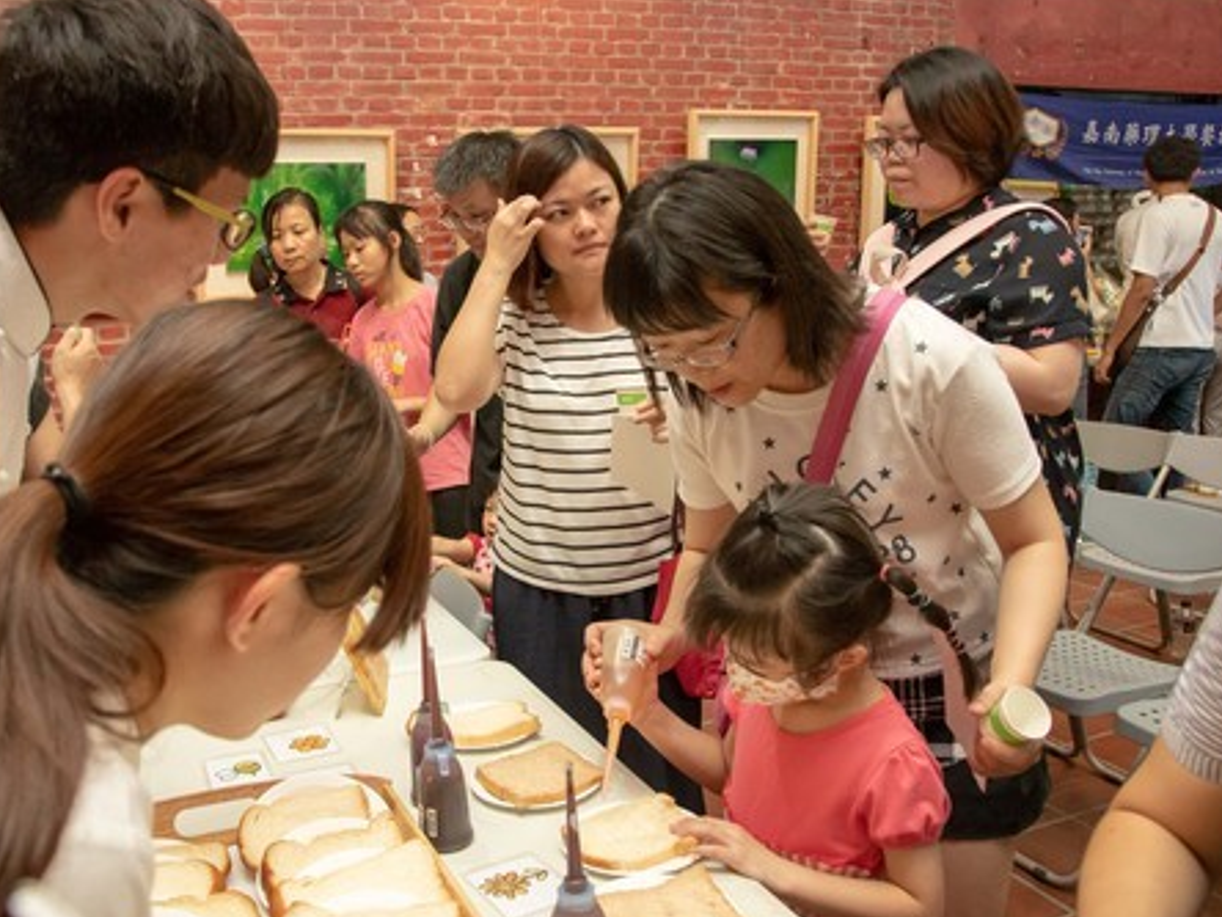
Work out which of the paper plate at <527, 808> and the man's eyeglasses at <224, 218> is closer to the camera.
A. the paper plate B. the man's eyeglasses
B. the man's eyeglasses
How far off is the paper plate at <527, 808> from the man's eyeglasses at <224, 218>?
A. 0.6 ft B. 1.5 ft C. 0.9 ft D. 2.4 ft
D. 2.4 ft
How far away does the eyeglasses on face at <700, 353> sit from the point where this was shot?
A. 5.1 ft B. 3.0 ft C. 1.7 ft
A. 5.1 ft
